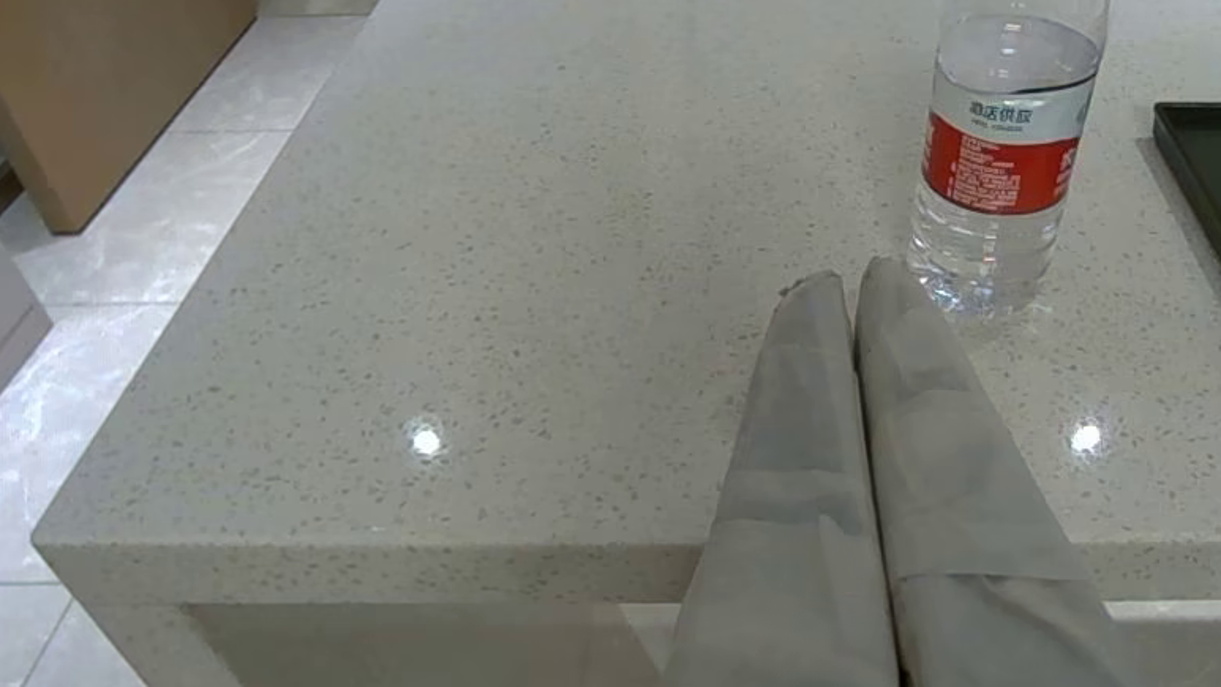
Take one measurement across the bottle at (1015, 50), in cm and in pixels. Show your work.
Real span ≈ 6.2 cm
Endpoints: (939, 37), (1100, 66)
Span in pixels = √((1100 − 939)² + (66 − 37)²) = 164 px
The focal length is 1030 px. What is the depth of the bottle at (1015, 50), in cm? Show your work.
Distance from the camera = focal length × real span / span in pixels = 1030 × 6.2 / 164 = 38.9 cm
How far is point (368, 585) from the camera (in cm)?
39.3
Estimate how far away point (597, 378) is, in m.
0.440
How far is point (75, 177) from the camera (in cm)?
181.3
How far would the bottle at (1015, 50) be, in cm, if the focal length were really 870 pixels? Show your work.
Distance from the camera = focal length × real span / span in pixels = 870 × 6.2 / 164 = 32.9 cm
